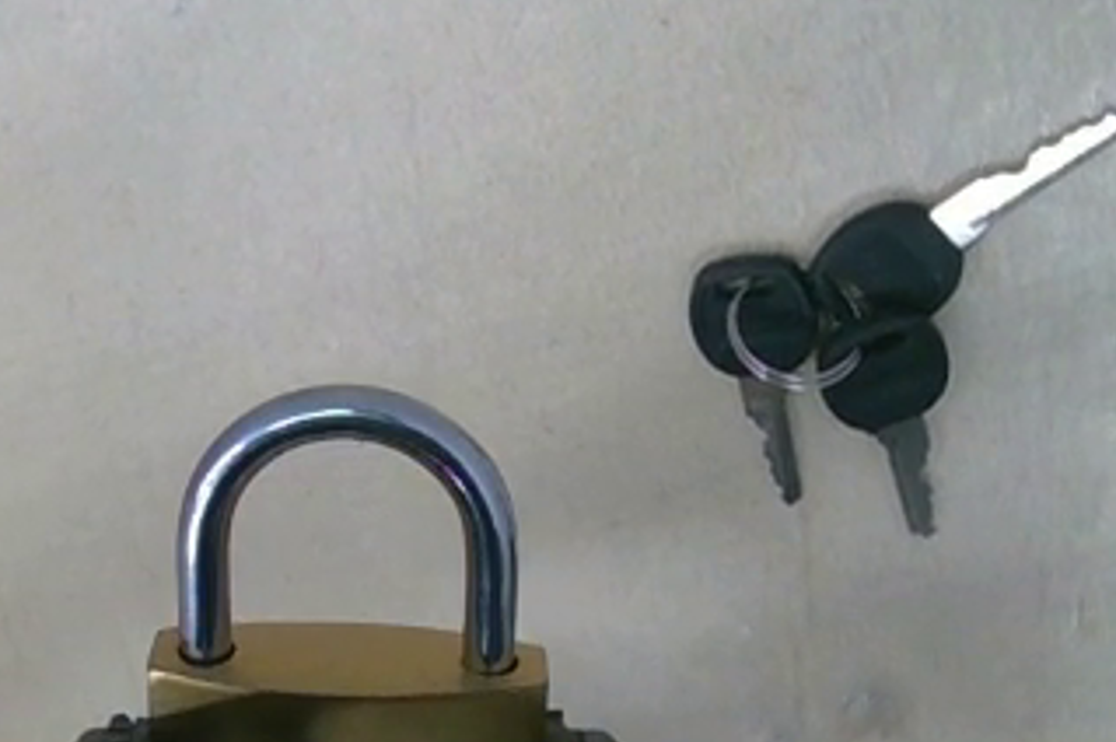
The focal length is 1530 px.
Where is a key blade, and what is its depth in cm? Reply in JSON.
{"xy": [977, 204], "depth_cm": 25.3}
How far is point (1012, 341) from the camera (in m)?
0.267
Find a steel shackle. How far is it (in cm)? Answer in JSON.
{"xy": [316, 414], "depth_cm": 13.1}
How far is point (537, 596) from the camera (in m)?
0.330
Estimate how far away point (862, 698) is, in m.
0.321
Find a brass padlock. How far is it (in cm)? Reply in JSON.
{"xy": [337, 729], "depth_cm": 13.6}
